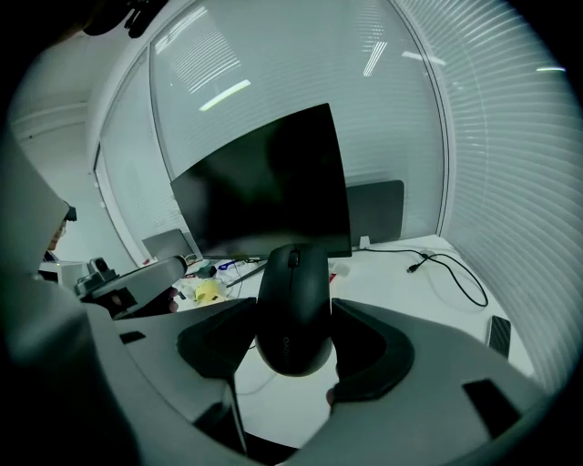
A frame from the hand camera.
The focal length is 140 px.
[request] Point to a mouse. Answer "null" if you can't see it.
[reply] (294, 291)
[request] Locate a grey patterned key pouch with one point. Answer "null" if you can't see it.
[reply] null
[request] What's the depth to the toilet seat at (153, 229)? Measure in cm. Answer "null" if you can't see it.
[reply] null
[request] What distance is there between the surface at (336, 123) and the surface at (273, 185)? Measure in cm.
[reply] About 32.0 centimetres, straight-line.
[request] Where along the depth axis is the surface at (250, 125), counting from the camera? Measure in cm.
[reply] The camera is 42.4 centimetres from the surface at (250, 125).
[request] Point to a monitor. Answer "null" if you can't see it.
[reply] (265, 182)
